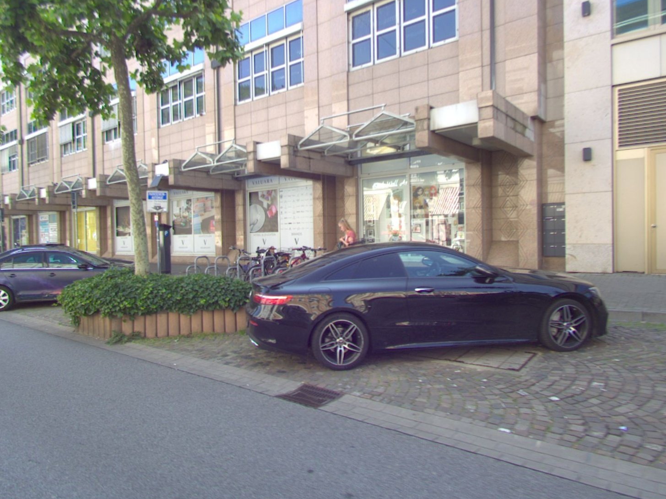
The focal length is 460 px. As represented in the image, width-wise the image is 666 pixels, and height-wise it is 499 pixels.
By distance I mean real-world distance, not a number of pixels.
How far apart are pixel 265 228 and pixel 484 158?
8.54 meters

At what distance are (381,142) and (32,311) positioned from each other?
9808mm

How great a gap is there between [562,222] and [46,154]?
98.5 ft

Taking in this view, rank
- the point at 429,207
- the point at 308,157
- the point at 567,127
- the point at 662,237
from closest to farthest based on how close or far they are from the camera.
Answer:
the point at 662,237, the point at 567,127, the point at 308,157, the point at 429,207

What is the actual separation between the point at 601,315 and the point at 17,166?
37144 millimetres

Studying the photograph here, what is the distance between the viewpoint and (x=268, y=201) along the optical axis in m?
17.6

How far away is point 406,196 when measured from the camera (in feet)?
48.7

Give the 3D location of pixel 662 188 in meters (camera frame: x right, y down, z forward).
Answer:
(7.17, -1.31, 10.65)

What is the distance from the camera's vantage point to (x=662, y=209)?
35.0 ft

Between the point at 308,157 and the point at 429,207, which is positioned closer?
the point at 308,157

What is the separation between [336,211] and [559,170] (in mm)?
7075

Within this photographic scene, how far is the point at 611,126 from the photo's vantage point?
10.9 metres

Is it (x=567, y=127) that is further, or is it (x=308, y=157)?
(x=308, y=157)

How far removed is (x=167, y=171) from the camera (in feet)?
52.4

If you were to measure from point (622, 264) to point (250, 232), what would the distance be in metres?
12.3

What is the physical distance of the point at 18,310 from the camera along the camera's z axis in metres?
10.9

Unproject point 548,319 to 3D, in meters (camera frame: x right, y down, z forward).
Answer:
(2.66, 0.84, 5.96)

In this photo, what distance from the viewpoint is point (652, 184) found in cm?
1073

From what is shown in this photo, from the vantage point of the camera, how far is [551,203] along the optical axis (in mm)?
12085

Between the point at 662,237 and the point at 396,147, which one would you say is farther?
the point at 396,147

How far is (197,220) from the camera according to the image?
20199 millimetres

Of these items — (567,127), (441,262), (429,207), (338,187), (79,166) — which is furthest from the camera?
(79,166)

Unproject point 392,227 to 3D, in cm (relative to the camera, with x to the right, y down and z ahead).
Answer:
(192, -71, 1511)
